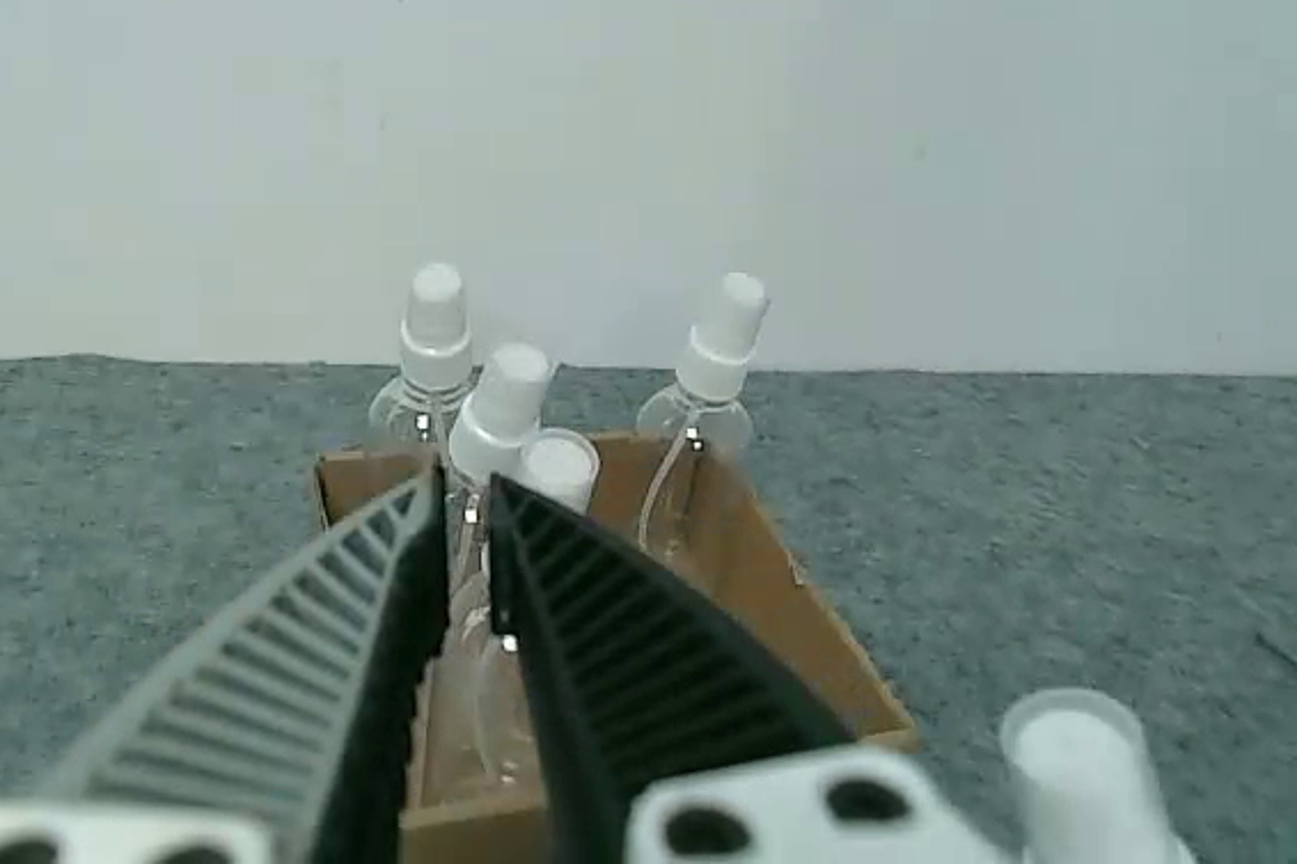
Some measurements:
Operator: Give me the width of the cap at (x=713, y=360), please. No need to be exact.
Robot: 24mm
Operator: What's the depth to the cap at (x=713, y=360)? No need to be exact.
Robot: 396mm
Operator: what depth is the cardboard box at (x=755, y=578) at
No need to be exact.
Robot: 402mm
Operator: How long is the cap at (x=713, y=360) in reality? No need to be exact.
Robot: 53mm
